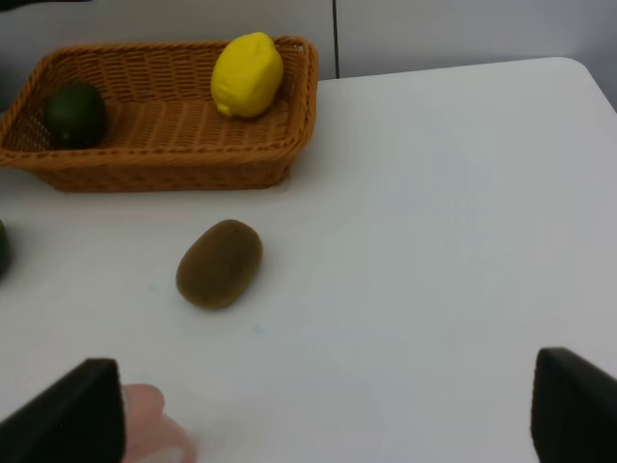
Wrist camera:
Question: Distance between end-effector fingertips and the kiwi?
Answer: 34.3cm

